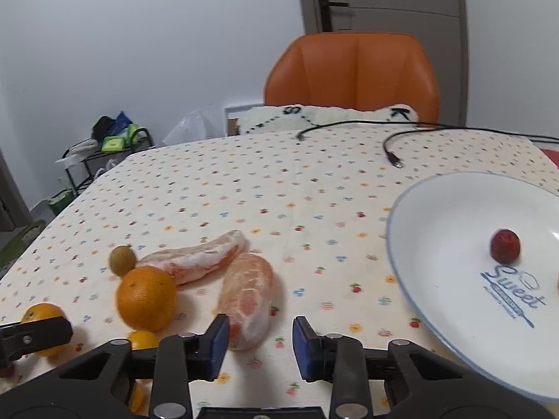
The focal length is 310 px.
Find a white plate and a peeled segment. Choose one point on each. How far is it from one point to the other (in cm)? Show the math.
White plate: pixel (460, 239), depth ≈ 19.6 cm
Peeled segment: pixel (248, 297), depth ≈ 17.1 cm
Offset in the image plane ≈ 15.8 cm
Depth offset = 19.6 − 17.1 = 2.5 cm
Total distance = √(offset in the image plane² + depth offset²) = √(15.8² + 2.5²) = 16.0 cm
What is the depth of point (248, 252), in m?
0.24
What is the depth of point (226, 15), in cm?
125.2
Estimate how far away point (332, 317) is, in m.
0.18
